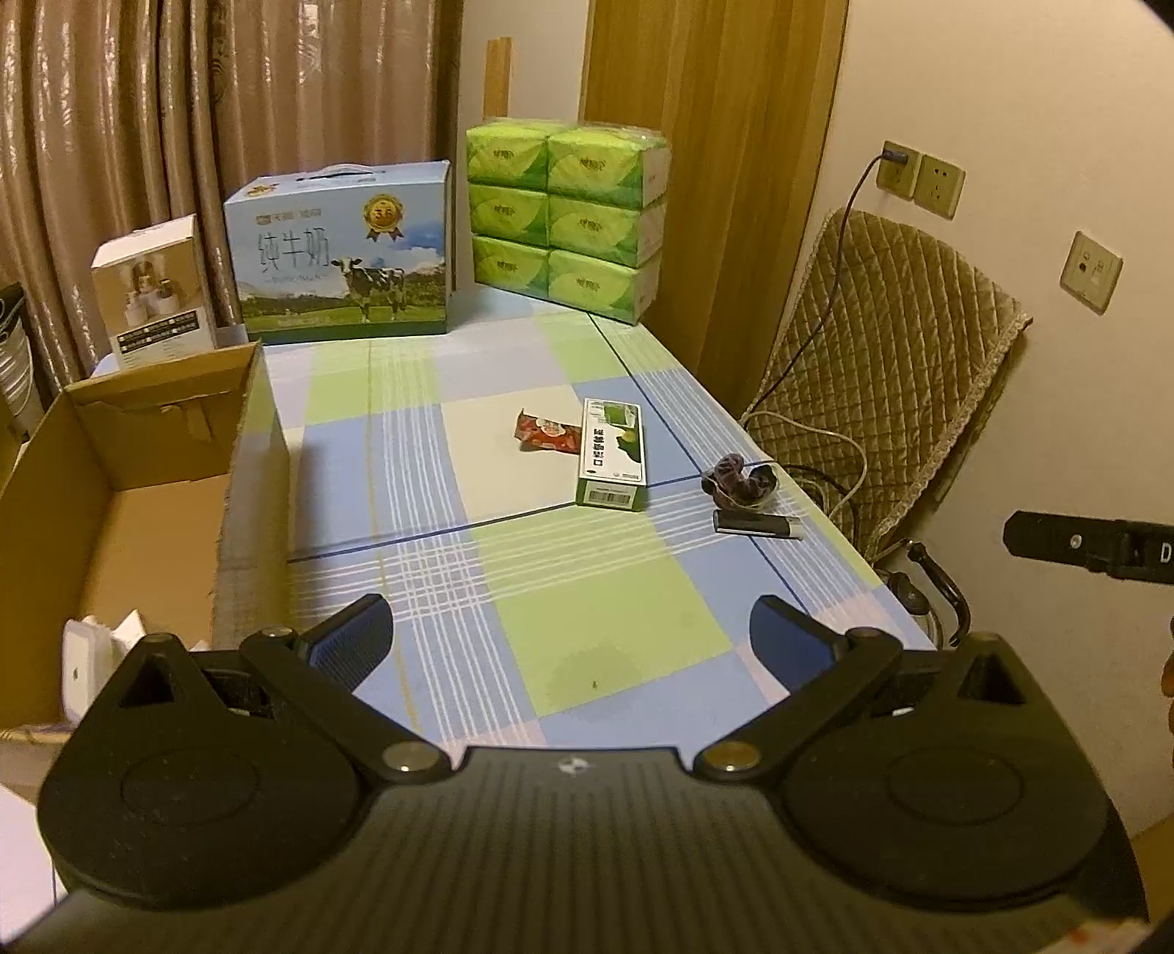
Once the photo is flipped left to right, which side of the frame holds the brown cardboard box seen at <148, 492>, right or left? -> Right.
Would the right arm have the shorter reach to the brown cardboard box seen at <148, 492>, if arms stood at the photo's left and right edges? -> No.
